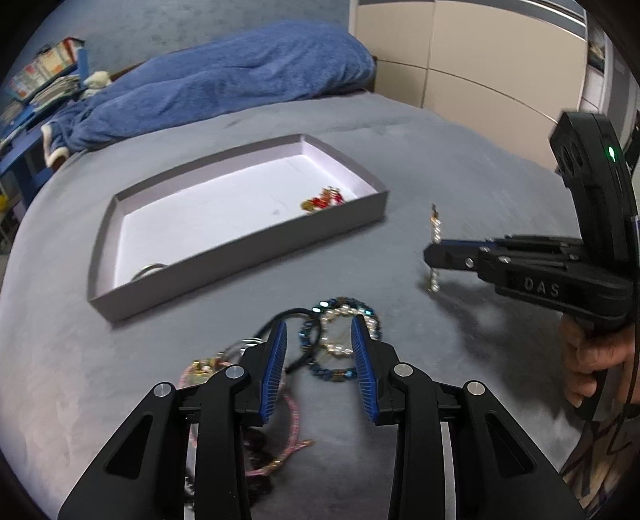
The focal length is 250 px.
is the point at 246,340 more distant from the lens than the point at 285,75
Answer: No.
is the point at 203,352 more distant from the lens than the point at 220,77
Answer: No.
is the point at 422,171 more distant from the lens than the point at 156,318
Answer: Yes.
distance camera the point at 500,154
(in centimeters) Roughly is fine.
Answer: 46 cm.
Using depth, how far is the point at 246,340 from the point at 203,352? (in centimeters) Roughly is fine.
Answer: 3 cm.
